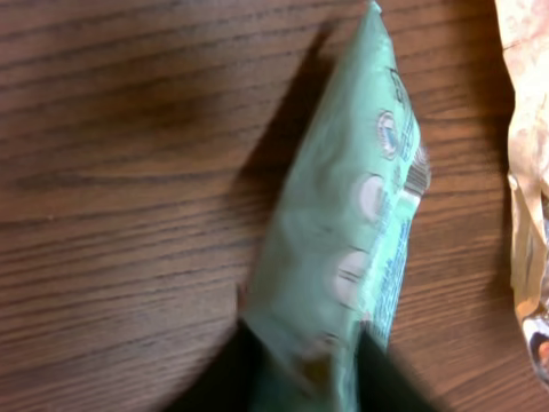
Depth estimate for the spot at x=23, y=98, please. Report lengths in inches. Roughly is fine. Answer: 5 inches
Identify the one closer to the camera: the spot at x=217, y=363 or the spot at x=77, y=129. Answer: the spot at x=217, y=363
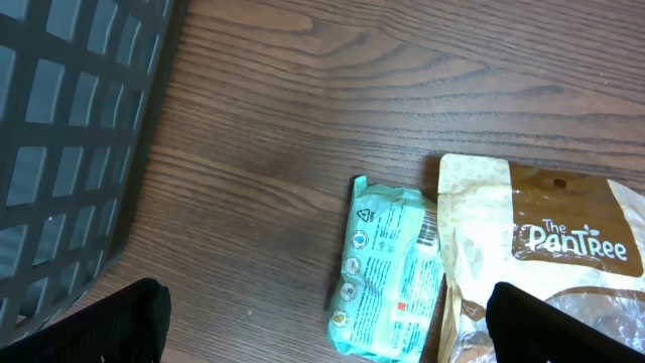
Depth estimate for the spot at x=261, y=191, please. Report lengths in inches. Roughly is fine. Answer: 10 inches
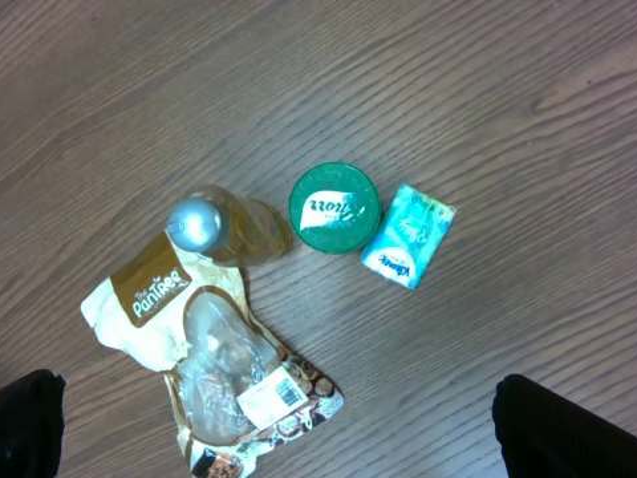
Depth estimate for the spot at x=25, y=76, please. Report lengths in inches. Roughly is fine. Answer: 17 inches
